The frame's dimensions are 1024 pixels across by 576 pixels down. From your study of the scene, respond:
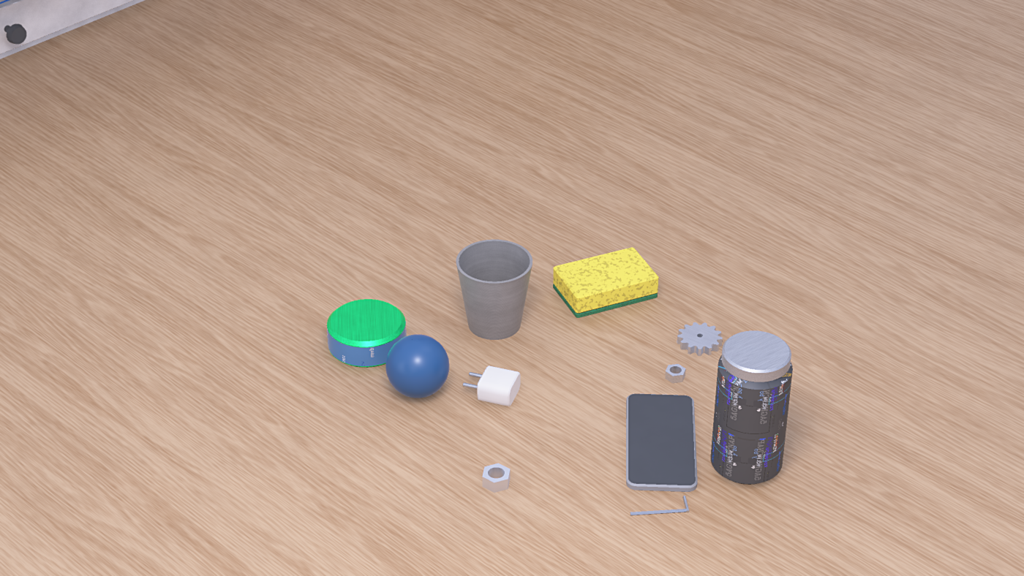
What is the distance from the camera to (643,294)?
2210 mm

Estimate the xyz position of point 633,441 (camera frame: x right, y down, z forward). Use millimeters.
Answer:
(123, 156, 2007)

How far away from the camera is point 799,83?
261.6cm

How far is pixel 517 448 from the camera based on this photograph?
2010 millimetres

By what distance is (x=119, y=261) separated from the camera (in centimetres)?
227.8

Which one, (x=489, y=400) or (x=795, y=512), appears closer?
(x=795, y=512)

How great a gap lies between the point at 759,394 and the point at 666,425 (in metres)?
0.16

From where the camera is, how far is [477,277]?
2.18 m

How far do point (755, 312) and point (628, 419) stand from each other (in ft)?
0.82

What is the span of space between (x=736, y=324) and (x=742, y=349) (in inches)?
10.93

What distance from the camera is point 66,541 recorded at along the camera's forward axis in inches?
74.68

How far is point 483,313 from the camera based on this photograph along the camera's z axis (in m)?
2.13

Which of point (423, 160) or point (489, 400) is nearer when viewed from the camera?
point (489, 400)

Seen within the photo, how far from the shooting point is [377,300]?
215.7cm

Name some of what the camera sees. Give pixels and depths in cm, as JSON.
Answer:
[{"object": "nut", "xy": [497, 473], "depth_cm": 197.0}, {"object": "phone", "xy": [660, 443], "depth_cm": 200.5}]

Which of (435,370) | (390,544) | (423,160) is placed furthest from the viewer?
(423,160)

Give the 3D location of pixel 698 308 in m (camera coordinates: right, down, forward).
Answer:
(0.209, 0.022, 2.207)

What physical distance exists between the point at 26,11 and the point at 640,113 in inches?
32.82
